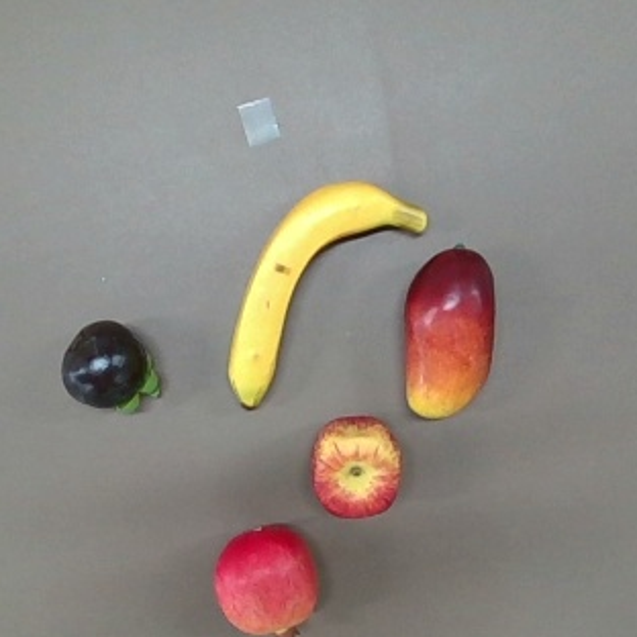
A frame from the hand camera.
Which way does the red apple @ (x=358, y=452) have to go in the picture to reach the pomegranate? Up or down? down
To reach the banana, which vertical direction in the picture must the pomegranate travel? up
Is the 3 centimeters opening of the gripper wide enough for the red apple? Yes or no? no
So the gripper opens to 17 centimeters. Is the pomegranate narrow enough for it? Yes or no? yes
